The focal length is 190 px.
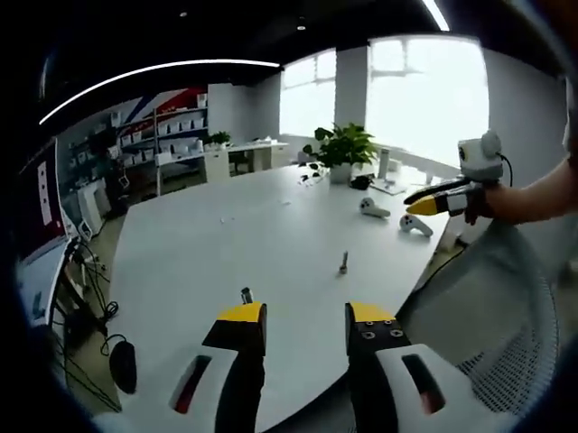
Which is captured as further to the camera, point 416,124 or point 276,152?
point 276,152

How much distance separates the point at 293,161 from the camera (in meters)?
4.04

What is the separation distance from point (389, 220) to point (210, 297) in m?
0.65

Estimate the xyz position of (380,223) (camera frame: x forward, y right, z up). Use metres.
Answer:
(0.673, 0.292, -0.014)

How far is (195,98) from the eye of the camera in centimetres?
414.9

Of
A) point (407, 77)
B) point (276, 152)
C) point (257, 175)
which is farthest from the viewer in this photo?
point (276, 152)

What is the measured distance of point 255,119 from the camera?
5162mm

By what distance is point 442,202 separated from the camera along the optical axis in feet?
0.74

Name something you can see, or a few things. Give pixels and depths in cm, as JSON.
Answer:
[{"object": "thinner upright bolt", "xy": [343, 263], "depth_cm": 44.1}, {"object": "potted plant", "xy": [341, 150], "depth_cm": 99.5}, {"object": "white table", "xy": [226, 244], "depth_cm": 52.8}]

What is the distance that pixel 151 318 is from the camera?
10.54 inches

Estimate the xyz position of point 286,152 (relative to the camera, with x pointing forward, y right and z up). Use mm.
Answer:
(3400, -285, 1255)

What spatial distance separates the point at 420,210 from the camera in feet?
0.83

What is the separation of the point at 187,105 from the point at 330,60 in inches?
162.24

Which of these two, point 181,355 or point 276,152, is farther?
point 276,152

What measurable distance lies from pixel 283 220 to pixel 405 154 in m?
2.41

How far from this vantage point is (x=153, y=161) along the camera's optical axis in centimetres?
381.4

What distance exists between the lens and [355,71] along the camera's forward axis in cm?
233.2

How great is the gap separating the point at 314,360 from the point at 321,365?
15mm
